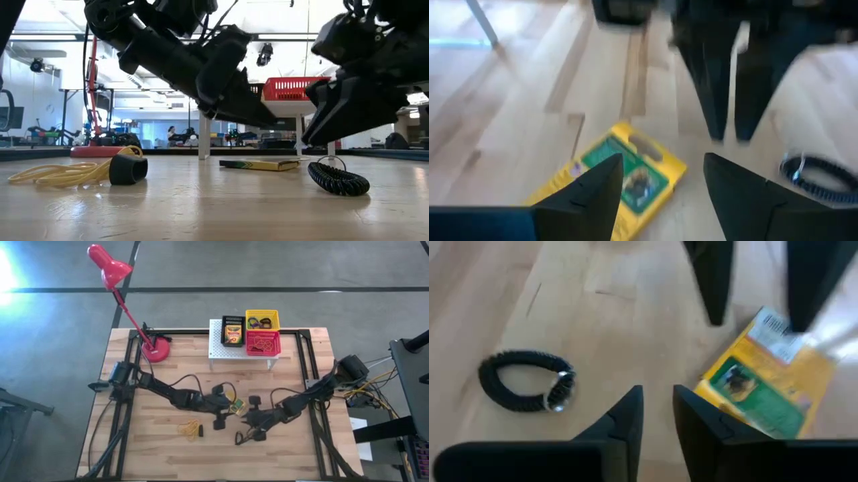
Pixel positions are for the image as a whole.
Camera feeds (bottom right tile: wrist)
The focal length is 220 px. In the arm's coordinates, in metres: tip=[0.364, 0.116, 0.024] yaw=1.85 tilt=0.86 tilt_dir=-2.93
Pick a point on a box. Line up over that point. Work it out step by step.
Box: pixel (767, 391)
Where the gripper would land: (653, 416)
Offset right in the image ≈ 0.079 m
Offset up in the image ≈ 0.017 m
Image right, in the arm's axes = (cos(yaw), sin(yaw)) = (cos(1.85), sin(1.85)) = (-0.276, 0.961)
Image up, in the arm's axes = (-sin(yaw), cos(yaw)) = (-0.961, -0.276)
Move = offset right × image right + offset up × image up = 0.079 × (-0.276, 0.961) + 0.017 × (-0.961, -0.276) = (-0.038, 0.071) m
Goal = tip + move = (0.364, 0.116) + (-0.038, 0.071) = (0.326, 0.187) m
Length of the move = √((-0.038)² + 0.071²) = 0.081 m
Lined up before the move (within 0.02 m)? 0.081 ≥ 0.02, so no
